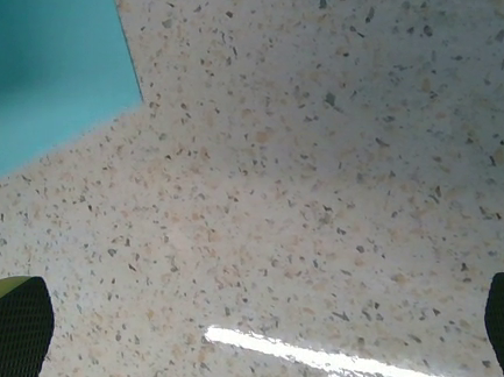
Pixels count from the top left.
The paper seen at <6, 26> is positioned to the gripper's left.
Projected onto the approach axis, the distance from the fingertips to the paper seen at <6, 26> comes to 149 millimetres.
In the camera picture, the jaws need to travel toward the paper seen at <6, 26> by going up.
